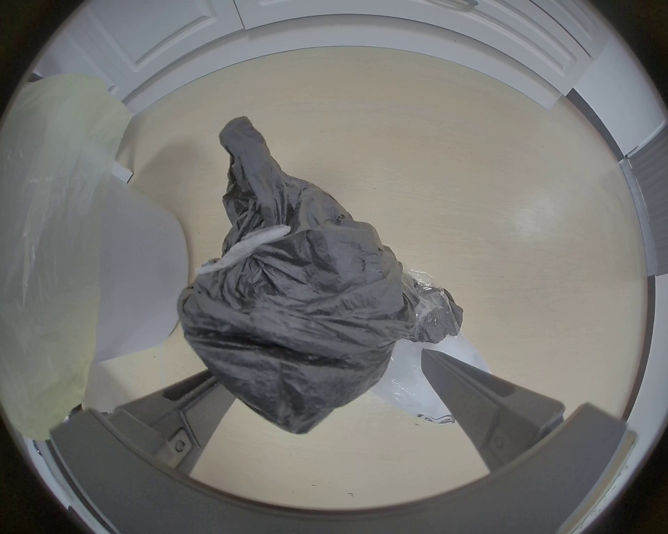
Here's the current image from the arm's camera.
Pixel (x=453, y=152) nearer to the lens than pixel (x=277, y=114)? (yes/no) Yes
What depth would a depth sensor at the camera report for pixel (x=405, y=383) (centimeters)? 13.0
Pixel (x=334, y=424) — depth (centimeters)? 13.8
